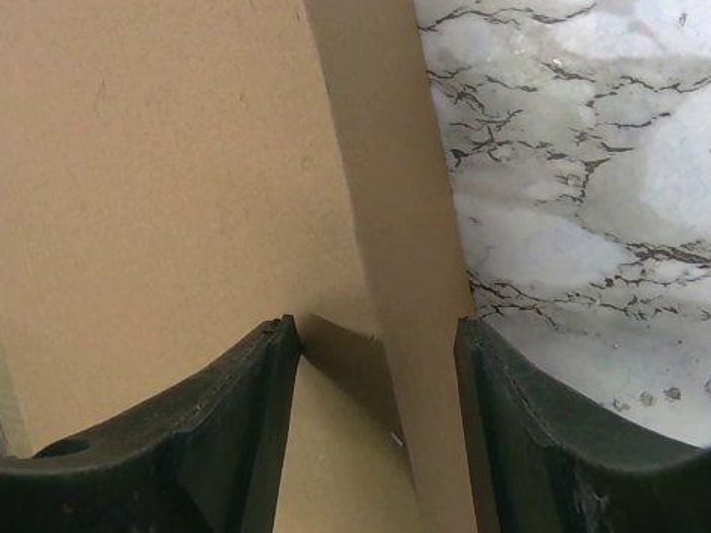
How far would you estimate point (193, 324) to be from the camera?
0.566 ft

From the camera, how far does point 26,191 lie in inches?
8.06

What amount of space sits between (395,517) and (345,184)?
83 millimetres

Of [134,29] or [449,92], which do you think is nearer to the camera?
[134,29]

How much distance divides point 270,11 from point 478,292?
0.353 feet

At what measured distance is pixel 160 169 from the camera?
168 mm

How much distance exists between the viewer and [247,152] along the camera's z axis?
0.149 meters

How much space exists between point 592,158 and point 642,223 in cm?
2.4

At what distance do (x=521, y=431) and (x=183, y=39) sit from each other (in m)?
0.130

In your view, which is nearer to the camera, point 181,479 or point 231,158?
point 181,479

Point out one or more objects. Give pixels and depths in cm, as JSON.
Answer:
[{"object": "side wall", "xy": [383, 193], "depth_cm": 15.0}]

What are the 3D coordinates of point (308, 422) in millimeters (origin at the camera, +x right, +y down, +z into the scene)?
(-12, 40, 155)

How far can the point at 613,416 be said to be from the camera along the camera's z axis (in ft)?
0.270

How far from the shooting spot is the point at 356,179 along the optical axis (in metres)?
0.139

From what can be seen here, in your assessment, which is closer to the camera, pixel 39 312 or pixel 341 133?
pixel 341 133

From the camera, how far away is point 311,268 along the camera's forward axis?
0.146 meters

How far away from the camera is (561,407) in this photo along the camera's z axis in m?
0.085

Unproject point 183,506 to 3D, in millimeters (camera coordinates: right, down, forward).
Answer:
(-22, 30, 76)
